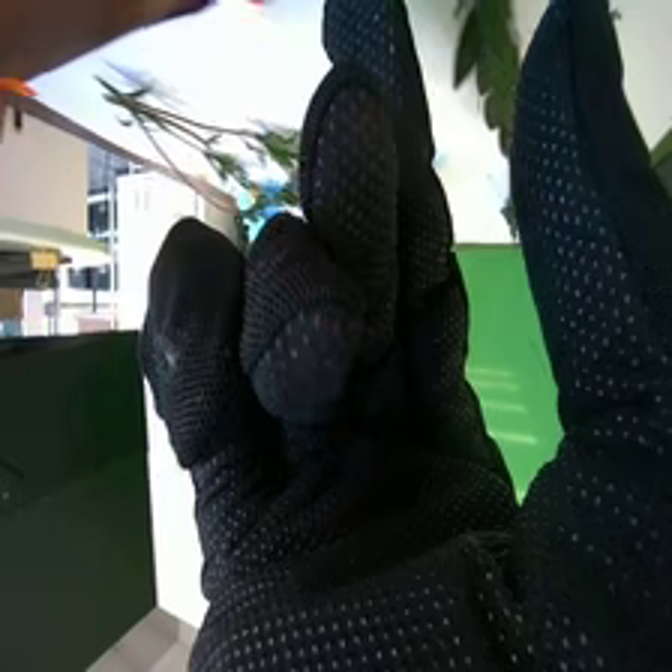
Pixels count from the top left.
| depth to the surface at (x=526, y=319) | 803 millimeters |
| less depth (the surface at (x=514, y=418) vs the surface at (x=133, y=181)) | the surface at (x=514, y=418) |
| depth reading for the surface at (x=106, y=490) | 673 millimeters |
| depth of the surface at (x=79, y=610) | 625 millimeters |
| the surface at (x=163, y=193) camera distance | 2983 millimeters |
| the surface at (x=28, y=451) distance from viewpoint | 569 millimeters |
| real distance the surface at (x=514, y=418) to the surface at (x=79, y=610) | 940 millimeters |
